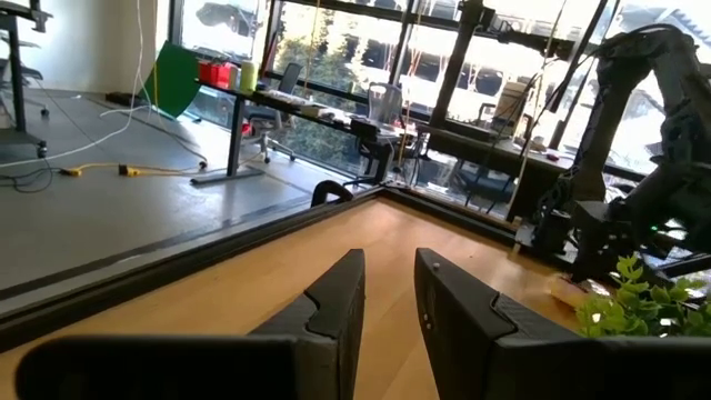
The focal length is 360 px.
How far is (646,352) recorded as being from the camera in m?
0.04

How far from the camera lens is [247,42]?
362.3 cm

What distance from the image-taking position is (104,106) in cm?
392.8

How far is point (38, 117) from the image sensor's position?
10.254 ft

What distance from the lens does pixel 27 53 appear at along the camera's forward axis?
336.8 cm

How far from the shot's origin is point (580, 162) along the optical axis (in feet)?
2.11

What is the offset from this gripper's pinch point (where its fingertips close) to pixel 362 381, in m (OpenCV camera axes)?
(-0.007, 0.133, 0.197)

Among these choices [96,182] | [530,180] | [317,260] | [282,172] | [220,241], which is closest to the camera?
[220,241]

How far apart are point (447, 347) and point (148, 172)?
9.722ft

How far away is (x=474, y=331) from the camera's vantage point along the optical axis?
6.5 centimetres

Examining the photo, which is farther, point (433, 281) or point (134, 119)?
point (134, 119)

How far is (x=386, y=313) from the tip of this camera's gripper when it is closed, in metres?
0.32

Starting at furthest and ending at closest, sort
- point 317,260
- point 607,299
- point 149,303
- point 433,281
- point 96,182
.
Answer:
point 96,182 > point 317,260 > point 149,303 > point 607,299 > point 433,281

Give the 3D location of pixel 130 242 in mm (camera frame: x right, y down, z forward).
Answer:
(-1130, 190, 1765)

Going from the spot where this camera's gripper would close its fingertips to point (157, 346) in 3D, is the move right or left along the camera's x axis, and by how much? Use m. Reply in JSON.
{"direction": "left", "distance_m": 0.030}

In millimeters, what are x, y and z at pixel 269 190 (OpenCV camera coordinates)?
(-711, -110, 2858)

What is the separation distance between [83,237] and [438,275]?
6.968 ft

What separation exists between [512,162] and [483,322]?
130.9 centimetres

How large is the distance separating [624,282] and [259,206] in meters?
2.43

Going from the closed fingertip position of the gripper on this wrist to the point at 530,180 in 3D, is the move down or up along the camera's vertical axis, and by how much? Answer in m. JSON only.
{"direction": "up", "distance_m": 0.092}

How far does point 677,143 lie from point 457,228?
396 millimetres

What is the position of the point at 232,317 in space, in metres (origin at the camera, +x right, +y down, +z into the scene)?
(-0.120, 0.108, 0.342)

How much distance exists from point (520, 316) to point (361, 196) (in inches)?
27.69

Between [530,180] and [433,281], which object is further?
[530,180]

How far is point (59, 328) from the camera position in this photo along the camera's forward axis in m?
0.28

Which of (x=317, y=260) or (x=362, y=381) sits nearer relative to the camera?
(x=362, y=381)

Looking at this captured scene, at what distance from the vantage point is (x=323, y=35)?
2.97 meters
